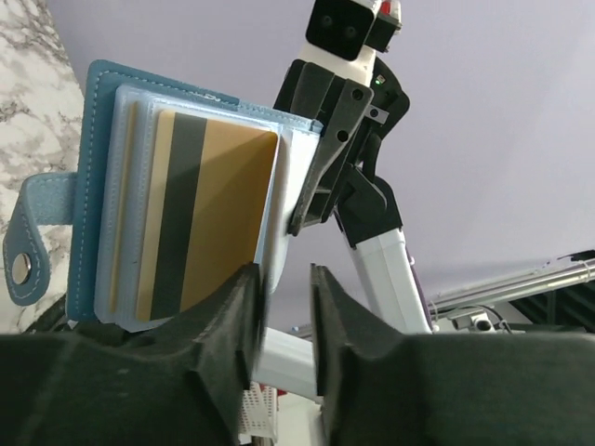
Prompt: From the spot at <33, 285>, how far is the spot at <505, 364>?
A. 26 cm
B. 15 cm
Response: B.

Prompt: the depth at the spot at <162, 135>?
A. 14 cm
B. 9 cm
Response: A.

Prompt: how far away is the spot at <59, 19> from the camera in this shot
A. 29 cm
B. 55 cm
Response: B.

